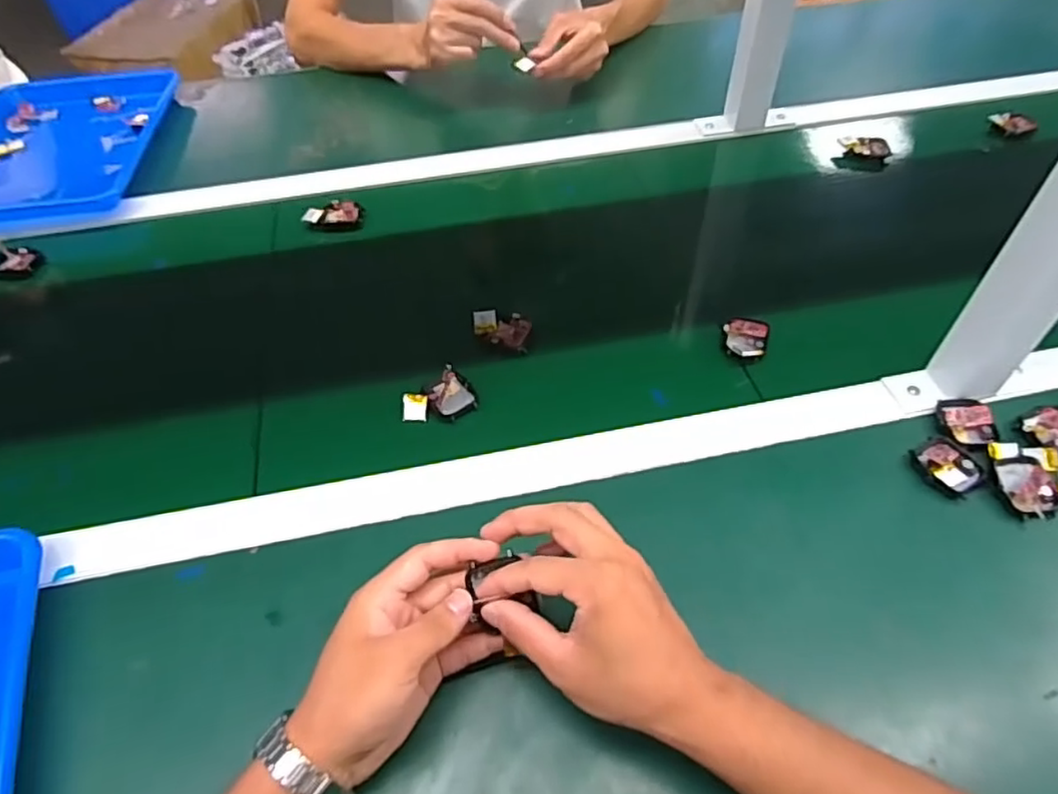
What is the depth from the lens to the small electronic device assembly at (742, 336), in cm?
57.6
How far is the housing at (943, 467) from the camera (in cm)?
48.7
